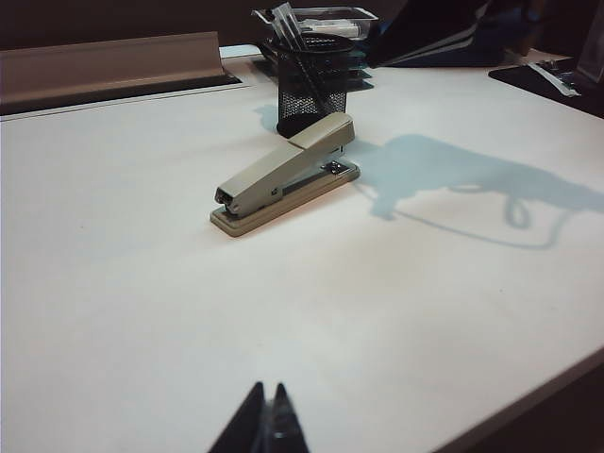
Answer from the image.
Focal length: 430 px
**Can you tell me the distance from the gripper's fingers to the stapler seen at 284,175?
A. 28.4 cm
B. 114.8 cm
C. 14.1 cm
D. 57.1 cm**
A

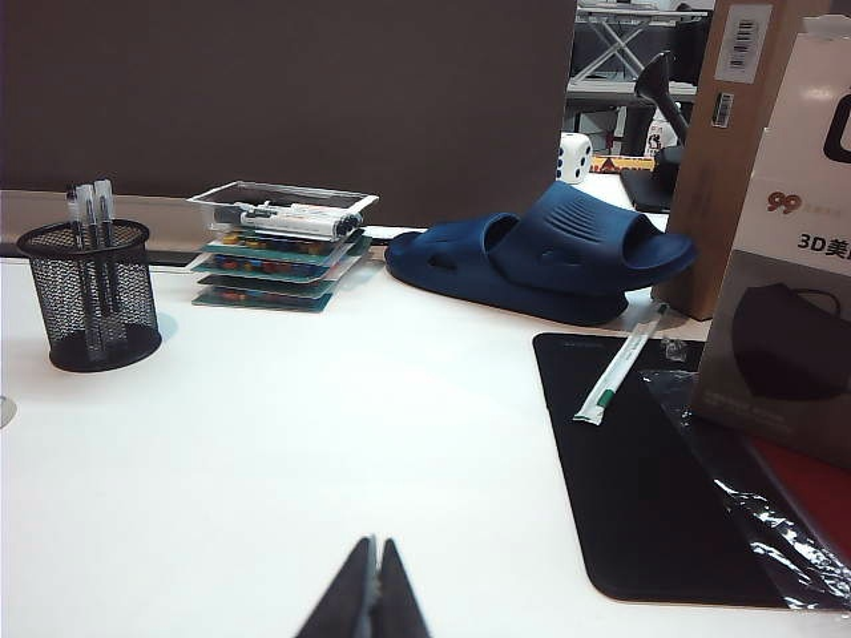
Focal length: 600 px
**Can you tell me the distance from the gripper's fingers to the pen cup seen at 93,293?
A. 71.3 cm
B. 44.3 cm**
B

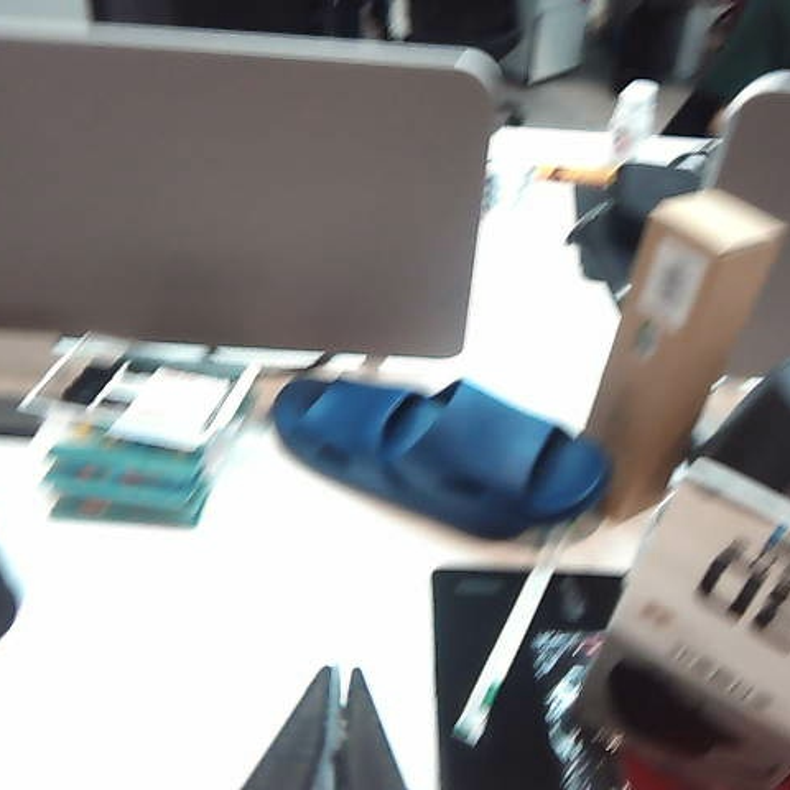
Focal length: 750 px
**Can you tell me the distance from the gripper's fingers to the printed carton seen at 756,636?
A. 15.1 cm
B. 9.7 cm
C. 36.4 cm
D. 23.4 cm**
C

